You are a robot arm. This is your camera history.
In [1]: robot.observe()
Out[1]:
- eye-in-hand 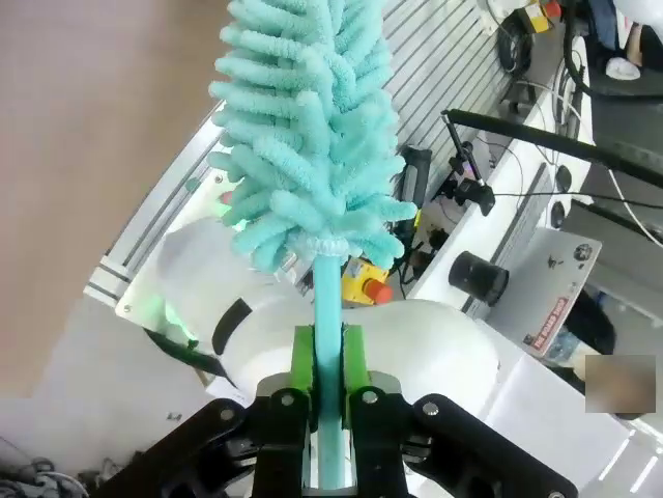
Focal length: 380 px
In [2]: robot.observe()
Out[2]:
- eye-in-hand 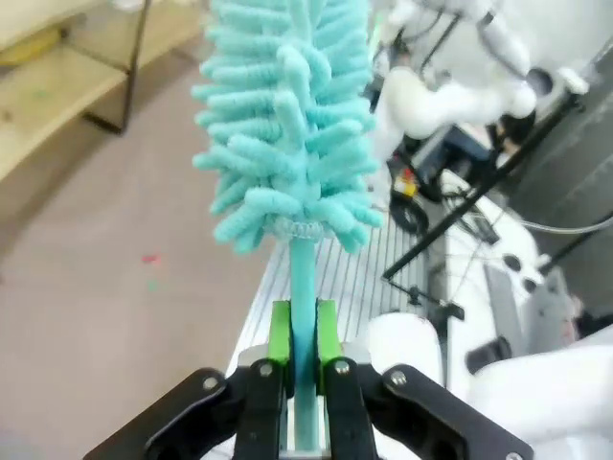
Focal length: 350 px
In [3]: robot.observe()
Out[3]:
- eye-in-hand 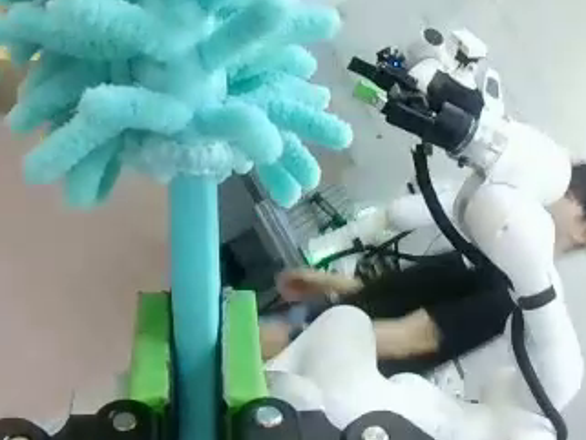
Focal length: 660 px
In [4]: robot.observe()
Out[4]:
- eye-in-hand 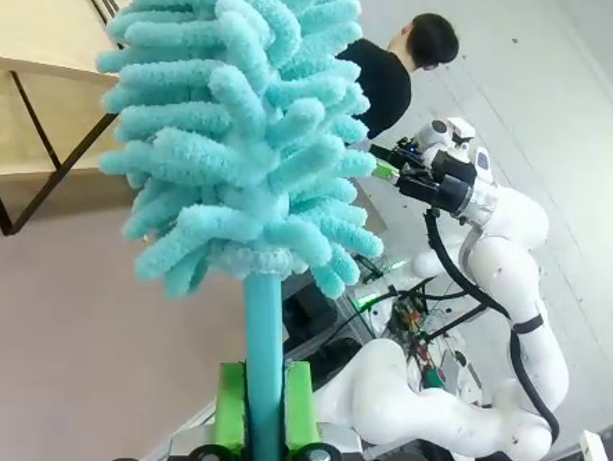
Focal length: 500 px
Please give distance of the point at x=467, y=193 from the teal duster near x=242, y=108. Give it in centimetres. 73.2
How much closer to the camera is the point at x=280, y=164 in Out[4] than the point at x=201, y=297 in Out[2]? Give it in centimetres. 43.7
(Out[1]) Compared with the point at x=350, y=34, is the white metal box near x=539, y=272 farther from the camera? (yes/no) yes
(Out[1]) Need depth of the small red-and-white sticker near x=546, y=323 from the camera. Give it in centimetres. 79.7
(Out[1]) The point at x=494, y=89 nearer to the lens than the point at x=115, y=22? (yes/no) no
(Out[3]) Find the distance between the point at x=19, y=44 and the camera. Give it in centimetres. 11.2
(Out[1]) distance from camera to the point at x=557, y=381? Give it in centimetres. 53.0
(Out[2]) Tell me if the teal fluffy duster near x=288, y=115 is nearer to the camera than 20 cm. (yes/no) yes
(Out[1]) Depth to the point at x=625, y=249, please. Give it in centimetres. 206.3
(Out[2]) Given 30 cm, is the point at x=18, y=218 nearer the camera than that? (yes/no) no
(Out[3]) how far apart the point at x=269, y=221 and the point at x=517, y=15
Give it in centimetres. 206.5
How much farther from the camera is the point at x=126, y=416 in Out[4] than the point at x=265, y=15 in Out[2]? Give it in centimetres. 57.0
